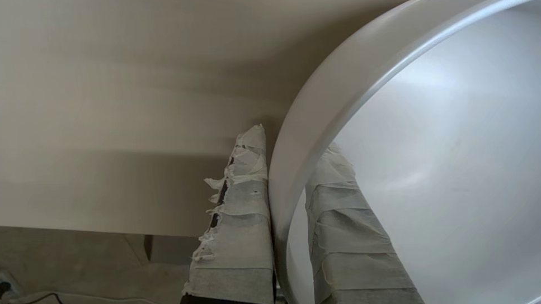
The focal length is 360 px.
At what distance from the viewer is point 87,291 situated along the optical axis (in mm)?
1461

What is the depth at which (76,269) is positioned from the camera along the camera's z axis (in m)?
1.393

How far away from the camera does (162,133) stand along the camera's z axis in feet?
0.544

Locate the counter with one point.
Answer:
[63, 96]

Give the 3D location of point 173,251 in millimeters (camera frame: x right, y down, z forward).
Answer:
(-290, 299, 1068)

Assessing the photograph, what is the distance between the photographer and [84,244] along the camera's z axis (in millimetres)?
1333

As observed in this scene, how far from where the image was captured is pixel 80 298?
1.475 meters

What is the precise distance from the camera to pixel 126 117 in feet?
0.528

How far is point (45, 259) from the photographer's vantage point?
1.346 meters

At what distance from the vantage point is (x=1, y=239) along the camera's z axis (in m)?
1.273

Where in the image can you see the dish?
[454,153]
